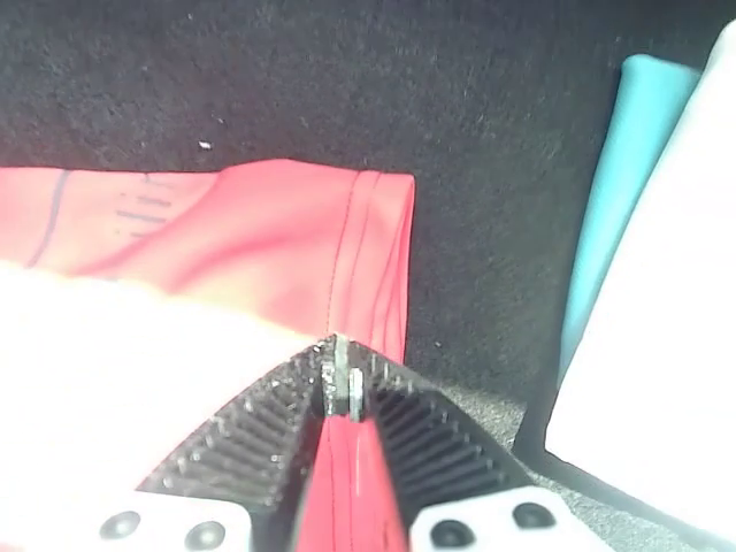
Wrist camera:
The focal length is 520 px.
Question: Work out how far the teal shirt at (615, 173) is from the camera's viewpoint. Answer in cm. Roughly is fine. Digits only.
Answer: 19

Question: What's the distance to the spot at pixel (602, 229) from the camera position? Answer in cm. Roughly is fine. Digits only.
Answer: 19

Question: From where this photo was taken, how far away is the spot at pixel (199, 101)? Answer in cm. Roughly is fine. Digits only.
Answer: 20

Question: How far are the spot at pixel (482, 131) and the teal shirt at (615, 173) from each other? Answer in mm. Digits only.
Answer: 49

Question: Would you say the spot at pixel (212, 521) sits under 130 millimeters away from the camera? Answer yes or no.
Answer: yes

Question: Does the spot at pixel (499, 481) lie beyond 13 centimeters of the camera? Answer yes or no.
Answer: no

